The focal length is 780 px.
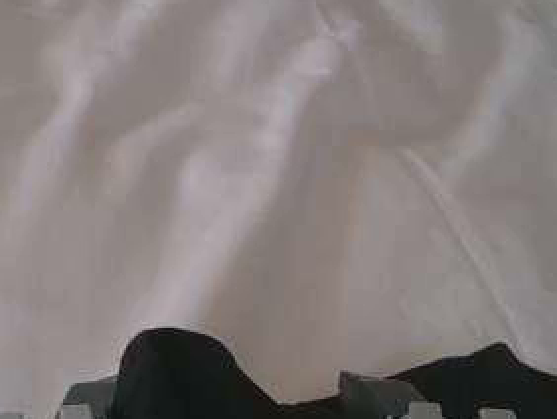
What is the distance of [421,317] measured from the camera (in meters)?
0.305

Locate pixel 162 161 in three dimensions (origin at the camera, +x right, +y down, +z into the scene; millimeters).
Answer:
(-55, -23, 368)

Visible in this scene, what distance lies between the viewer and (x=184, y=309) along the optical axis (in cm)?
27.3

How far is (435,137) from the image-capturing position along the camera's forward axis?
1.524 feet

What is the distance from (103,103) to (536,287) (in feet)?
0.759

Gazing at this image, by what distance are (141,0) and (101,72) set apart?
5.85 inches

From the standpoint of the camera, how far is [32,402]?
0.235 meters

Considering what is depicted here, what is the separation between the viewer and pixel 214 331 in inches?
10.55

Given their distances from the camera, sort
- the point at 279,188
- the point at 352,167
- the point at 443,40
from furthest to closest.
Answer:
the point at 443,40 > the point at 352,167 > the point at 279,188

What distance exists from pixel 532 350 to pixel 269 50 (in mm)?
293

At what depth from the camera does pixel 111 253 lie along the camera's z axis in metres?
0.300

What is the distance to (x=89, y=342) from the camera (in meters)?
0.258

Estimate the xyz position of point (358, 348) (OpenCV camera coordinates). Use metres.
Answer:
(0.028, 0.050, 0.281)

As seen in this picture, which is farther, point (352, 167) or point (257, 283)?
point (352, 167)

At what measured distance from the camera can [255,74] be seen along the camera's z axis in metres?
0.488

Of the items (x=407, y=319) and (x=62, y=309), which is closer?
(x=62, y=309)

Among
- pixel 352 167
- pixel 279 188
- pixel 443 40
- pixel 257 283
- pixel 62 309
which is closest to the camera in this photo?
pixel 62 309

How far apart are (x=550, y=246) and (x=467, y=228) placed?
0.144ft

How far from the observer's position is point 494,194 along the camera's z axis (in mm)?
415

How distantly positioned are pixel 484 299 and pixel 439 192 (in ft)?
0.273

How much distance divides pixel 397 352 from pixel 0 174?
181 millimetres

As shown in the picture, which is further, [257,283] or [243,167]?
[243,167]

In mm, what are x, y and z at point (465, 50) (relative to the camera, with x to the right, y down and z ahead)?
(153, -132, 667)
